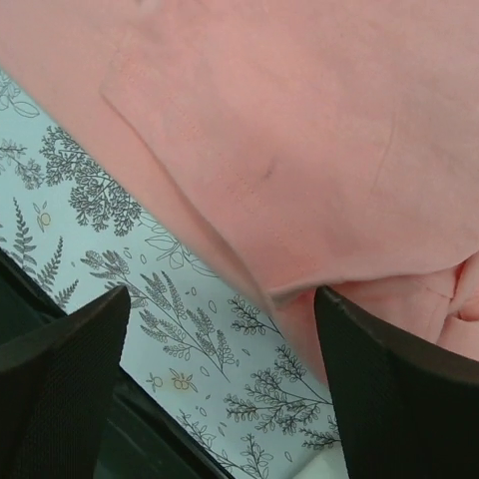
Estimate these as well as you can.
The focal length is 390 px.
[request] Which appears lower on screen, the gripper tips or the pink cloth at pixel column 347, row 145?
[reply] The gripper tips
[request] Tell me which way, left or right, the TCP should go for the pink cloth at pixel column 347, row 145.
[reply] Right
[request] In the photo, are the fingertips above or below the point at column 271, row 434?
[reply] Above
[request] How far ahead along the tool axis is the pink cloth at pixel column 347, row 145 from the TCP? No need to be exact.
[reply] 0.07m
